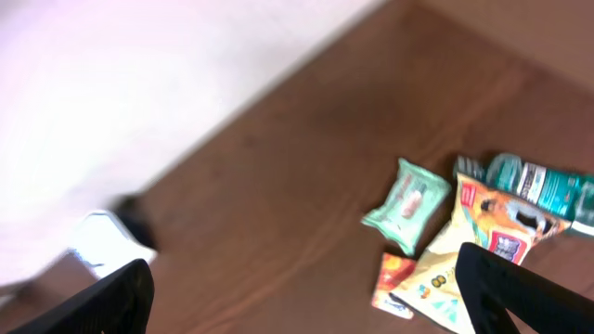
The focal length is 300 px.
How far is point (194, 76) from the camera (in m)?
0.541
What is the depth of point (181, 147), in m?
0.642
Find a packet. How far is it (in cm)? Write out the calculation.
Position in the image: (419, 190)
Edge pixels: (387, 238), (428, 170)
Span in the image = √((428 − 387)² + (238 − 170)²) = 79 px
True span ≈ 12.1 cm
Depth = focal length × true span / span in the image = 300 × 12.1 / 79 = 45.9 cm
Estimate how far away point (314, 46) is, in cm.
64.6
